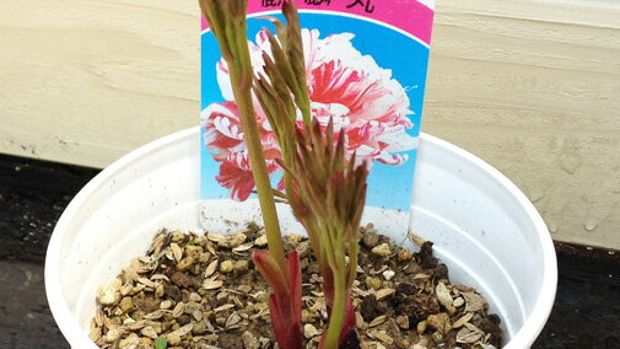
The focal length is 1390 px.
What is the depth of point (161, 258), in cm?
50.2
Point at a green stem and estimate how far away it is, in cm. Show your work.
Position in the image: (254, 149)
Opposite edges: (237, 38), (286, 279)
Size in the image = √((286 - 237)² + (279 - 38)²) = 246 px
True size ≈ 7.4 cm
Distance from the camera = focal length · true size / size in the image = 1390 · 7.4 / 246 = 41.8 cm
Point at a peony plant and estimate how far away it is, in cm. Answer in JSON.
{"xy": [287, 145], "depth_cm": 41.7}
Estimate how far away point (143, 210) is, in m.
0.497
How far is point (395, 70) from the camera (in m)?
0.460
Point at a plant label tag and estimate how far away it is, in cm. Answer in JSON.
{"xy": [338, 58], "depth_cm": 46.1}
